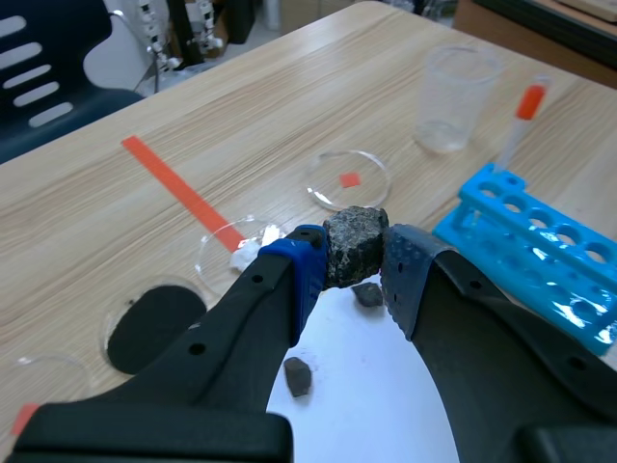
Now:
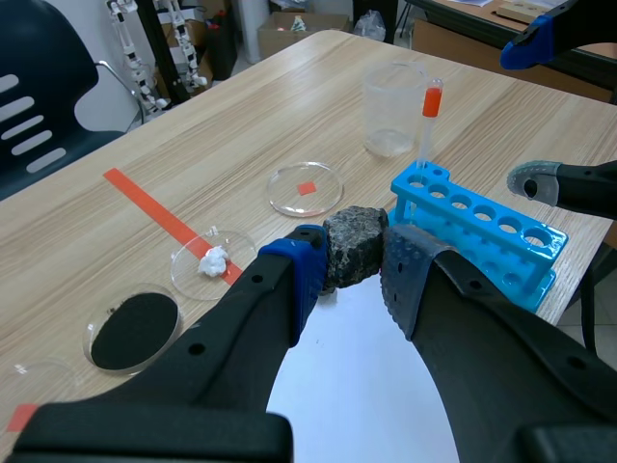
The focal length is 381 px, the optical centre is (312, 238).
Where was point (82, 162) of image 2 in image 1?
[98, 126]
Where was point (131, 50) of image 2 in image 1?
[145, 2]
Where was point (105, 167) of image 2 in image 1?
[124, 134]
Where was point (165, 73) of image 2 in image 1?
[179, 31]
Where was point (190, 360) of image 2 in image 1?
on the gripper
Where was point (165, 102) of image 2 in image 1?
[177, 62]
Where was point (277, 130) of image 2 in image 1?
[316, 110]
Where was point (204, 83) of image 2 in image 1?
[219, 45]
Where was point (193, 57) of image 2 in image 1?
[210, 16]
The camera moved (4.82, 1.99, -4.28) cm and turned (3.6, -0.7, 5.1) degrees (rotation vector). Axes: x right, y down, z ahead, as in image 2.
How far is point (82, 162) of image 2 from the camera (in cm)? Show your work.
Same point in image 1: (98, 126)
Lens distortion: small
With the camera's turn undone = (98, 126) rotated by (-3.6, 0.7, -5.1) degrees = (99, 171)
Shift in x = 99 - 82 = 17 px
Pixels from centre = 99 - 312 = -213 px
Depth = (focal length * move right - pixels from centre * move ahead) / shift = (381 * 4.82 - (-213) * (-4.28)) / 17 = (1836.42 - 911.64) / 17 = 924.78 / 17 = 54.4 cm
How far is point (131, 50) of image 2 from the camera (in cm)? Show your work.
Same point in image 1: (145, 2)
Lens distortion: small
With the camera's turn undone = (145, 2) rotated by (-3.6, 0.7, -5.1) degrees = (138, 50)
Shift in x = 138 - 131 = 7 px, too small to triangulate
Estimated depth: about 168.3 cm
